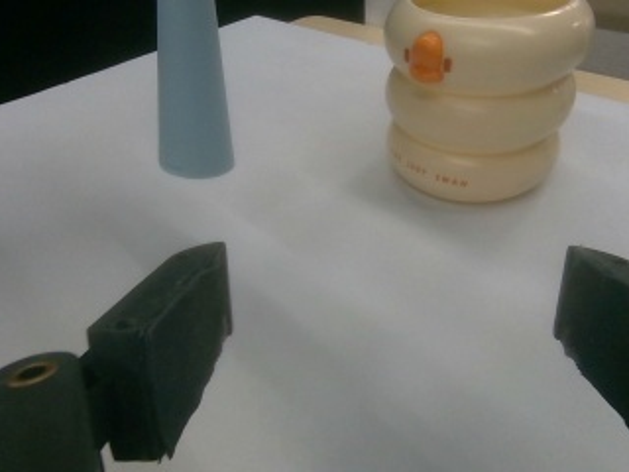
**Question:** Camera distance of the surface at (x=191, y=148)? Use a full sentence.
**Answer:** Measured from the camera, the surface at (x=191, y=148) is 6.7 in away.

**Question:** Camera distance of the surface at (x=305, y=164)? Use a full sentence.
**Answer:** Measured from the camera, the surface at (x=305, y=164) is 11.4 in away.

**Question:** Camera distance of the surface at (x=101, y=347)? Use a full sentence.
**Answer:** Measured from the camera, the surface at (x=101, y=347) is 2.6 in away.

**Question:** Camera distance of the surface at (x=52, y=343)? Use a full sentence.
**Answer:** Measured from the camera, the surface at (x=52, y=343) is 8.1 in away.

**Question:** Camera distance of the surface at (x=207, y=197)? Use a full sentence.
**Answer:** Measured from the camera, the surface at (x=207, y=197) is 10.8 in away.

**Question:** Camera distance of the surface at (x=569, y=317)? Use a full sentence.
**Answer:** Measured from the camera, the surface at (x=569, y=317) is 3.5 in away.

